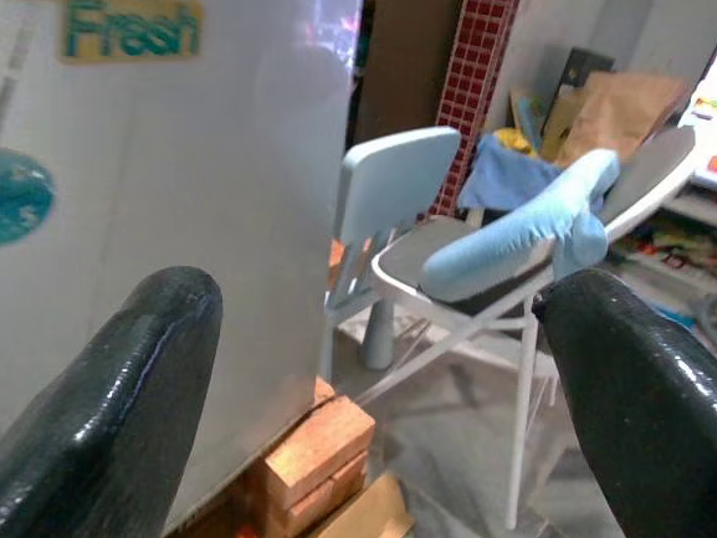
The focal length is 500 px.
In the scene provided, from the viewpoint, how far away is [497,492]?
968 mm

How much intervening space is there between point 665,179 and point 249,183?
0.53 metres

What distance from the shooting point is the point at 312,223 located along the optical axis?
627mm

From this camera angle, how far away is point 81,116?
331 mm

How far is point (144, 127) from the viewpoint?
373 millimetres

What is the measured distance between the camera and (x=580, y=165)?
854 millimetres

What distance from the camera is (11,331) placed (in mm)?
351

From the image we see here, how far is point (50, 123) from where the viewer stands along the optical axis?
0.32 meters

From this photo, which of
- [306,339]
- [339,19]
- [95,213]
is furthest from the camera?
[306,339]

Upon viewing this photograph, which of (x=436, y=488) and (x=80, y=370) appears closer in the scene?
(x=80, y=370)

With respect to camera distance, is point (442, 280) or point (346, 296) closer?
point (442, 280)

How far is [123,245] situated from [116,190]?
0.154 feet

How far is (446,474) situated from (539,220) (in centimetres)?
56.1

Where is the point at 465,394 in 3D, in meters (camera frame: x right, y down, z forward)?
(0.248, 0.292, 1.170)

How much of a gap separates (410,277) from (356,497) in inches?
15.40

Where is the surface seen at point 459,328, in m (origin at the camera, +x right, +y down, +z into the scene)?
(0.164, 0.097, 0.821)

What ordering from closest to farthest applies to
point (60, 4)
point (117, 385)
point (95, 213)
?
1. point (117, 385)
2. point (60, 4)
3. point (95, 213)

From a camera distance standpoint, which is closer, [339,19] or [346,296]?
[339,19]

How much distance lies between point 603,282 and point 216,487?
2.264 ft

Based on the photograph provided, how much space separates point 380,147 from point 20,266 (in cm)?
57.1

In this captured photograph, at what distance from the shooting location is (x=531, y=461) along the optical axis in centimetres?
103.7

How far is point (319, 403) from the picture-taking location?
0.86 meters

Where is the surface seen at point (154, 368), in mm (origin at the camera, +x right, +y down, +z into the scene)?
(-28, 14, 68)
